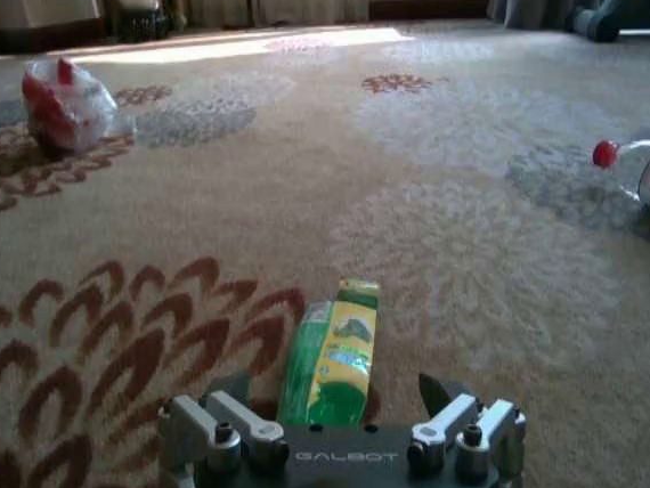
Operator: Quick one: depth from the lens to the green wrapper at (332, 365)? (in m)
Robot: 0.286m
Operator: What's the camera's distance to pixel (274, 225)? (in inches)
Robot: 20.2in
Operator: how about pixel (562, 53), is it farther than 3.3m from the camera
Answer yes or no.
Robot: no
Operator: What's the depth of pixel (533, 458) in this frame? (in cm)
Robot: 25.8cm
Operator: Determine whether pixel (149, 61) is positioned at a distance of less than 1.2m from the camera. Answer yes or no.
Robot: no
